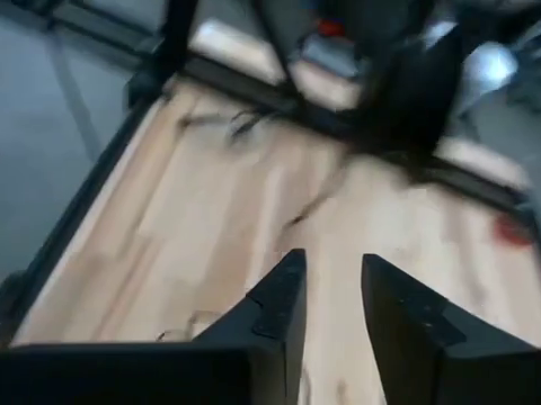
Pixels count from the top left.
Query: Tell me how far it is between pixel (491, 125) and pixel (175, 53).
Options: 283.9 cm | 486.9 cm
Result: 283.9 cm
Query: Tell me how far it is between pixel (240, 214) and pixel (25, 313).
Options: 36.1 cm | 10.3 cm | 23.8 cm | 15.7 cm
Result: 23.8 cm
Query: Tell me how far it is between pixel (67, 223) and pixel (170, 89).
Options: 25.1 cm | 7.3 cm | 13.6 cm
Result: 25.1 cm
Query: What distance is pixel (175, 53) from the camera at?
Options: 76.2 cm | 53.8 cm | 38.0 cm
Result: 53.8 cm
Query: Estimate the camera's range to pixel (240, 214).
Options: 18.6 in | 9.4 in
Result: 18.6 in
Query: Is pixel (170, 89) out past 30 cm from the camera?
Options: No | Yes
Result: Yes
